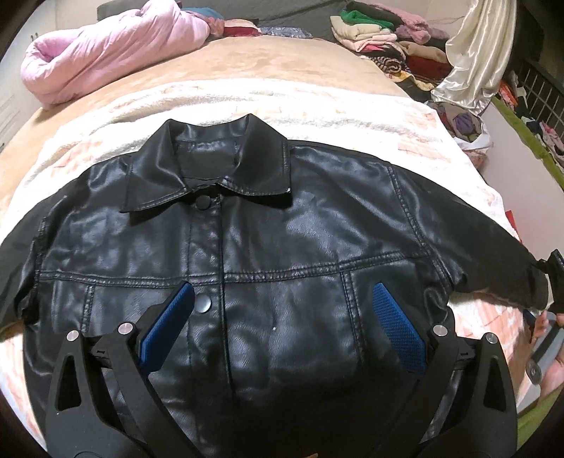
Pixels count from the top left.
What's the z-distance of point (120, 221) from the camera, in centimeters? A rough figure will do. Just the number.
18
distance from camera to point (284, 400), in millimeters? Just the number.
118
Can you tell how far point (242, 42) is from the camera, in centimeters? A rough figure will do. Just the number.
83
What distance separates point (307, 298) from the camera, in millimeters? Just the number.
169
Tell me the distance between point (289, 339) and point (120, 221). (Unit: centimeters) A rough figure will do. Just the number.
20
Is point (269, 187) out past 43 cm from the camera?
no
